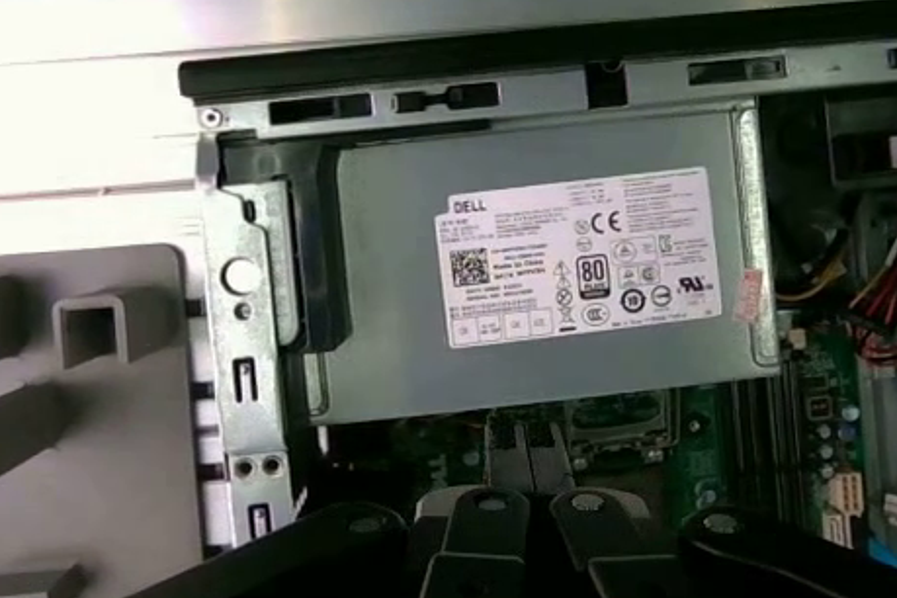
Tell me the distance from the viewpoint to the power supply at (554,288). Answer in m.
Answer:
0.217 m
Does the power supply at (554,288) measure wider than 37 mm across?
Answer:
yes
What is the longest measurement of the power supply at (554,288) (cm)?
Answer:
11.5 cm
